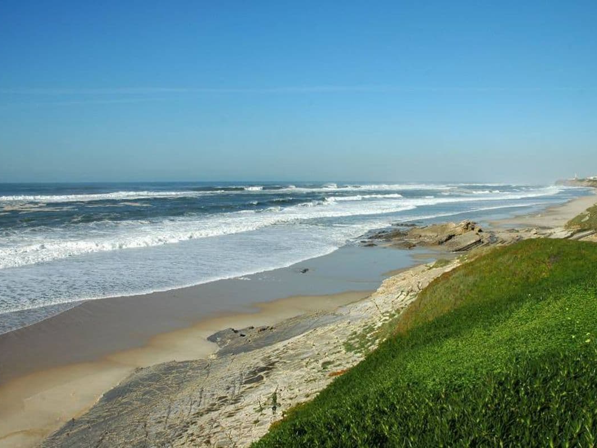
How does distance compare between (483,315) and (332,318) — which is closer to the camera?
(483,315)

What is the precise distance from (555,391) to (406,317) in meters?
7.21

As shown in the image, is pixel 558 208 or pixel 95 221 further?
pixel 558 208

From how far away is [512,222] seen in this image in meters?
44.6

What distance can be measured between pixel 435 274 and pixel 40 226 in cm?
3552

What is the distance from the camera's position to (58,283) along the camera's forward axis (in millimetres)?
21154

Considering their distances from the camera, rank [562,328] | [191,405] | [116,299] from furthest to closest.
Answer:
[116,299], [191,405], [562,328]

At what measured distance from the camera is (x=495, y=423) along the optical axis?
489 centimetres

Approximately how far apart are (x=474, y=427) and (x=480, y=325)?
4700mm

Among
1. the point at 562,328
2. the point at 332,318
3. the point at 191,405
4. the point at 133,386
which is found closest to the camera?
the point at 562,328

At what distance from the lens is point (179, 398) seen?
412 inches

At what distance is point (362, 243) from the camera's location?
1336 inches

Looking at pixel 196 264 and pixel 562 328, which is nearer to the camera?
pixel 562 328

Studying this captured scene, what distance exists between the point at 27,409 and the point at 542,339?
10.7m

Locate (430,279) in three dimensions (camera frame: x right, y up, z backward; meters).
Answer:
(4.58, -1.94, -16.81)

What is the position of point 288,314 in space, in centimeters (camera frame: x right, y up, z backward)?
(-34, -328, -1778)

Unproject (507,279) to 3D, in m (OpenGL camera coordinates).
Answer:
(5.33, -1.43, -12.34)

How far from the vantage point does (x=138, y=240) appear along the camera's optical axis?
1284 inches

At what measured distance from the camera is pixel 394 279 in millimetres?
19907

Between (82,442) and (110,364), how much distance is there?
14.8 ft

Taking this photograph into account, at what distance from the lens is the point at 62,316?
1708 centimetres

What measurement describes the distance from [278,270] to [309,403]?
16972 mm

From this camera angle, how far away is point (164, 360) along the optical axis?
1369 cm
